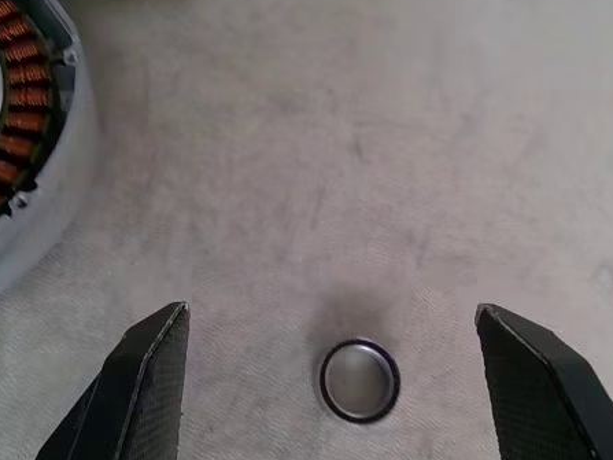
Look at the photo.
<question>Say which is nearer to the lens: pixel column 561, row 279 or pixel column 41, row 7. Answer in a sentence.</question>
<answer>That would be pixel column 41, row 7.</answer>
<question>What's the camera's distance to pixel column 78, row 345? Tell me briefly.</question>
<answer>4.7 in or so.</answer>
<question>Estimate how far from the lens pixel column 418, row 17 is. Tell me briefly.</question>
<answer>7.6 in.</answer>
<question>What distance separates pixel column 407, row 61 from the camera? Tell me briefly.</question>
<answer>Close to 7.2 in.</answer>
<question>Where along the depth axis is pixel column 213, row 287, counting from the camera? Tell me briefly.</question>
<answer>Roughly 5.3 in from the viewpoint.</answer>
